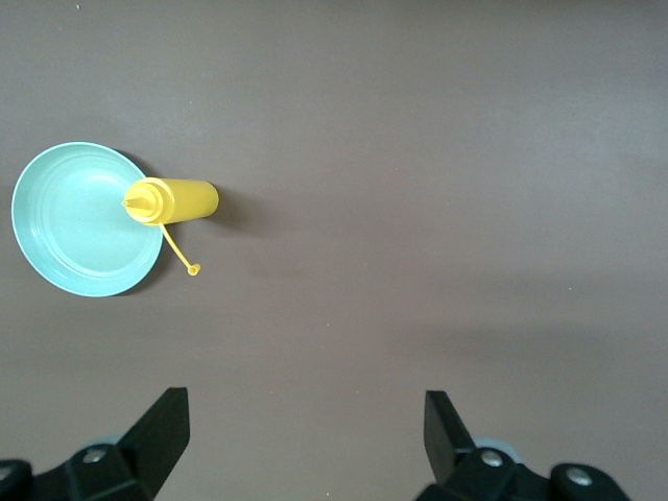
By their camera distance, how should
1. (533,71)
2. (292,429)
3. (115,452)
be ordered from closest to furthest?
1. (115,452)
2. (533,71)
3. (292,429)

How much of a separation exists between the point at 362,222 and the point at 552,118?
0.27m

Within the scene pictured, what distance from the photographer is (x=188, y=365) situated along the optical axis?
1.857 ft

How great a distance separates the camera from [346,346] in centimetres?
54.9

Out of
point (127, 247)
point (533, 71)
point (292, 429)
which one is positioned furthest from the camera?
point (292, 429)

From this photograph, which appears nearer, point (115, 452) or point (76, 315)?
point (115, 452)

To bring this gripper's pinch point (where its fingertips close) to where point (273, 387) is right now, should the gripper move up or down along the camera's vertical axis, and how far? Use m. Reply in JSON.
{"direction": "down", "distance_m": 0.130}

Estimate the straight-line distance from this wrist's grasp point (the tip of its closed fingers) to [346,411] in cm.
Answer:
43.5

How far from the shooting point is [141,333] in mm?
561

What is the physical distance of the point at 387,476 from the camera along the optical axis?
58.1 centimetres

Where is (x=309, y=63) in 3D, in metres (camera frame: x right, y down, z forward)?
(-0.033, -0.232, 0.493)

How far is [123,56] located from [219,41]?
0.12m

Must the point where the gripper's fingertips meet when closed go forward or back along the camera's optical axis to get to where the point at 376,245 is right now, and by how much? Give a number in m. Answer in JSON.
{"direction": "forward", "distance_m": 0.361}

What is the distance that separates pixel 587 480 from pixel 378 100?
47.0 cm

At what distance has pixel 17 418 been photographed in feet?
1.94

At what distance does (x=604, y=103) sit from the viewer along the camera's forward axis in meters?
0.48

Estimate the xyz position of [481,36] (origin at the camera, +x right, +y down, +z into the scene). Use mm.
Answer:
(174, -259, 480)

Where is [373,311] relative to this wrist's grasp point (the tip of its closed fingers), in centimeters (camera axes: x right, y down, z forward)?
(5.9, 1.9, 37.5)

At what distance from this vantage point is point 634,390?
0.54 m

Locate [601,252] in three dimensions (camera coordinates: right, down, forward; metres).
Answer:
(0.340, 0.000, 0.514)

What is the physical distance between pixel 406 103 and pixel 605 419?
1.656 feet

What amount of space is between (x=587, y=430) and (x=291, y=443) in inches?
16.30

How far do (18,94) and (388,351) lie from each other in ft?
1.93

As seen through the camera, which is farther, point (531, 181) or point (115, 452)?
point (531, 181)

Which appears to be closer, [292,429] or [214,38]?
[214,38]

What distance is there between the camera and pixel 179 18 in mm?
491

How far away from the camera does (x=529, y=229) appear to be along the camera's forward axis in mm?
514
